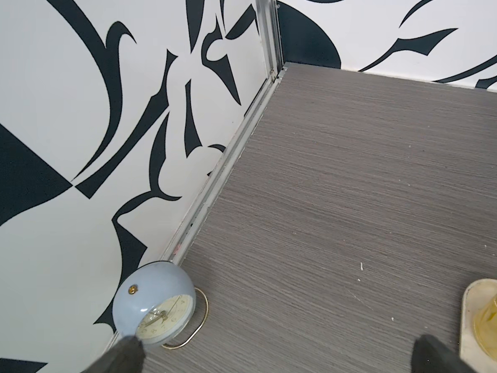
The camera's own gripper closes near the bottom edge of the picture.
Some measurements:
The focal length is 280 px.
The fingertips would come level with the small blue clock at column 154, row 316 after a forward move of 15 cm.
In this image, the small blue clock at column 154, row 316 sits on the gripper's left.
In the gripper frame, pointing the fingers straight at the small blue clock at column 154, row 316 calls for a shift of 12 cm to the left and 16 cm down.
